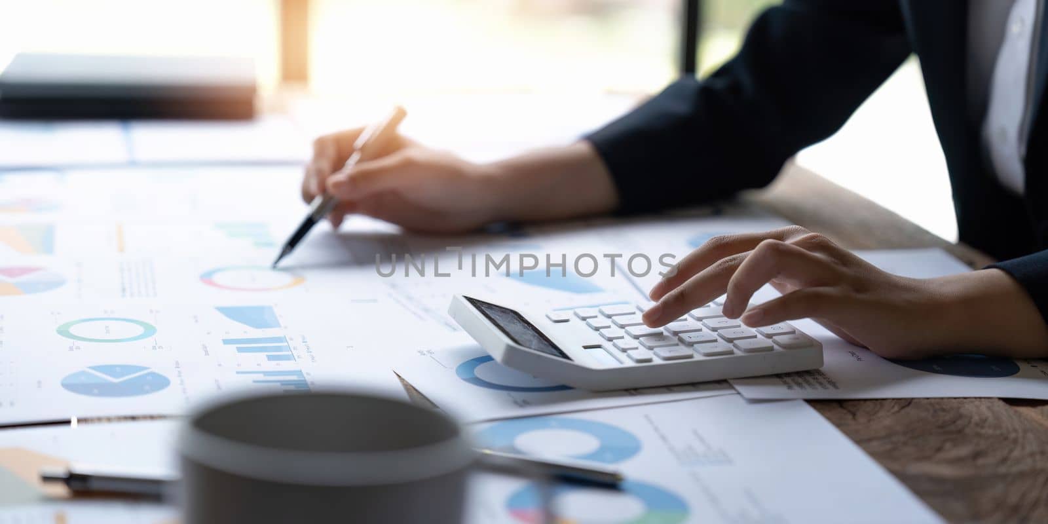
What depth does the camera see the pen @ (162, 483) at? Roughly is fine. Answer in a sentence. The camera is 46 centimetres from the pen @ (162, 483).
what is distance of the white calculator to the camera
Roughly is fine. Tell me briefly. 57 centimetres.
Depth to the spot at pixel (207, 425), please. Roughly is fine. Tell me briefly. About 40 centimetres from the camera.
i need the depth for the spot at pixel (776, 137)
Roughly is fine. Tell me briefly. 84 centimetres from the camera.
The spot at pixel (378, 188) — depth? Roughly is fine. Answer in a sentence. The spot at pixel (378, 188) sits about 75 centimetres away.
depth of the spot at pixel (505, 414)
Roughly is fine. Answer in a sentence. It's about 53 centimetres away.
